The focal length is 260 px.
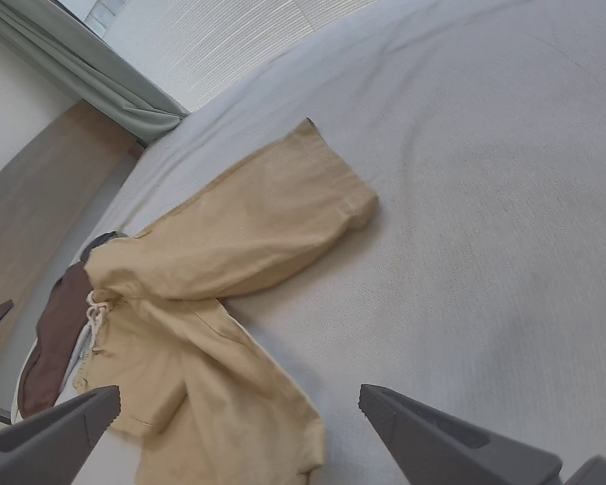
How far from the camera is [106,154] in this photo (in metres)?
1.015

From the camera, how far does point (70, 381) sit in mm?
300

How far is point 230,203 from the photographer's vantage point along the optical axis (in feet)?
1.066

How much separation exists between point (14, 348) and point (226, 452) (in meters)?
0.999

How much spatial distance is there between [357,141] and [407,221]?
13.0cm

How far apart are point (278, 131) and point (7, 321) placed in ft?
3.411

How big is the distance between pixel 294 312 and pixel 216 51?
4.161 feet

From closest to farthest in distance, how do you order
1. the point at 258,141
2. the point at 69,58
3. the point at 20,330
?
the point at 258,141, the point at 20,330, the point at 69,58

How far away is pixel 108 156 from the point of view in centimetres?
102.1

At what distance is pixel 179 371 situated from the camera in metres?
0.192

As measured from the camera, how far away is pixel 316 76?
482mm

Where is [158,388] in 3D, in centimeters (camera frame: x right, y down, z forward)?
(-12.9, 13.6, 19.3)

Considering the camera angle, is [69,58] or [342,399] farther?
[69,58]

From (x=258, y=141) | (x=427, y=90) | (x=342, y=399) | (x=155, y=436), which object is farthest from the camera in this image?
(x=258, y=141)

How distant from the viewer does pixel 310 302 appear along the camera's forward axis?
0.188 metres

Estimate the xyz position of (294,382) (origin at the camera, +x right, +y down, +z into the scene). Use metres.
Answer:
(-0.002, 0.083, 0.143)

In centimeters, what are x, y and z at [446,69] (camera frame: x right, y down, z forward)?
(18.6, -21.0, 28.1)

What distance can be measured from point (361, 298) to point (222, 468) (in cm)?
14.9

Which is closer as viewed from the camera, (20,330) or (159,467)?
(159,467)

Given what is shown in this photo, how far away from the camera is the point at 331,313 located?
0.176m

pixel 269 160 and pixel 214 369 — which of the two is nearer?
pixel 214 369

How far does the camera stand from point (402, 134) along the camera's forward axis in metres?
0.250

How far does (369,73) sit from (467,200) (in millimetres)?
300
